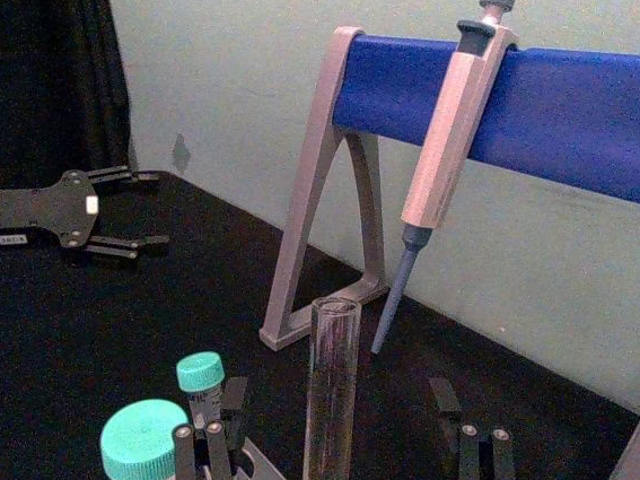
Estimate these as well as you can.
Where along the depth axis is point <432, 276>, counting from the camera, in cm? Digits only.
47.8
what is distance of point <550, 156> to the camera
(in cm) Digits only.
24.5
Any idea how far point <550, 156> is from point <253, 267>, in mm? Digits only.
378
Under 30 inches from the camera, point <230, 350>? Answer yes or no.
Yes
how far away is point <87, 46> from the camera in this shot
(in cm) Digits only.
84.4
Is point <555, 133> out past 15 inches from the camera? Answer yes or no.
No
